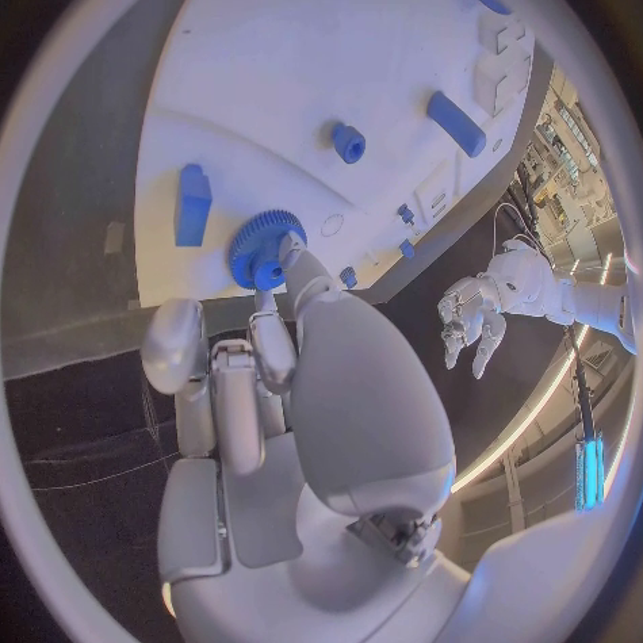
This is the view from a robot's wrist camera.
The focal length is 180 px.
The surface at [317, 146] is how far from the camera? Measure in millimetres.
76 millimetres

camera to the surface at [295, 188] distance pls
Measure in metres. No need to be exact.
0.10 metres

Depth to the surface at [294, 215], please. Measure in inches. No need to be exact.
5 inches

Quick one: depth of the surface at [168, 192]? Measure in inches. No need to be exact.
2 inches

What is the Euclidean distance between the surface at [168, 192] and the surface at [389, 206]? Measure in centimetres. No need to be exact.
19 centimetres

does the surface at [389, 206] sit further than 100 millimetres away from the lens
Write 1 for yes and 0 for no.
1

